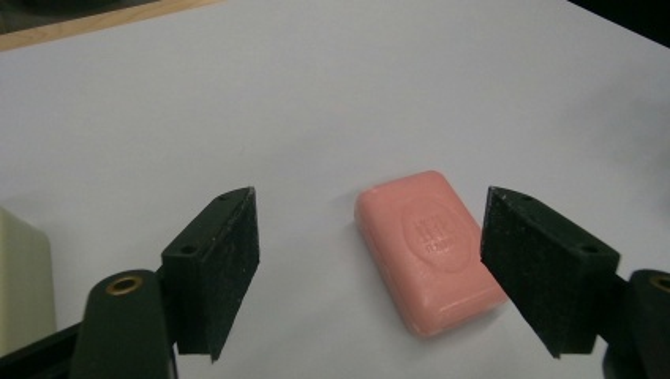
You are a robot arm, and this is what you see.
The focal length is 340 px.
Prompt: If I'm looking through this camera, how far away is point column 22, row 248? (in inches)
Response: 6.2

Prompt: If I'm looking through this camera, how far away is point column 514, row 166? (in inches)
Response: 9.2

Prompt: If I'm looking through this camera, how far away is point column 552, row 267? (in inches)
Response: 2.9

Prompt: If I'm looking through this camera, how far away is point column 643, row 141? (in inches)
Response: 10.1

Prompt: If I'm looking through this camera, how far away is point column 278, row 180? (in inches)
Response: 8.5

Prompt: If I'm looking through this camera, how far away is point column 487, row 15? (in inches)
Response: 14.1

